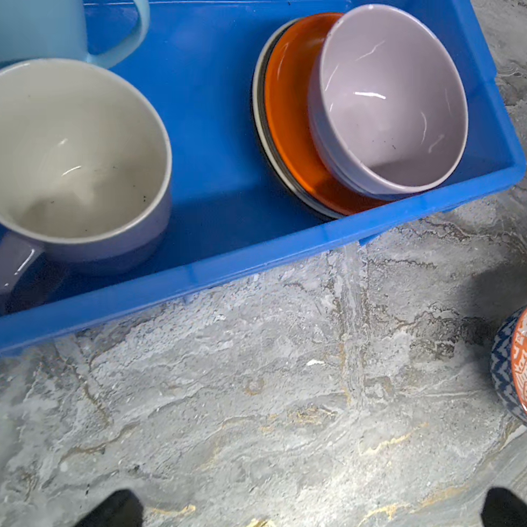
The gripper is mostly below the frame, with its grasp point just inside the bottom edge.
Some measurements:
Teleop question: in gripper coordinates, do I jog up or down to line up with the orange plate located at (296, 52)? up
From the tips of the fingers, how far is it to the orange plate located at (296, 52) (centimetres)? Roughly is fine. 28
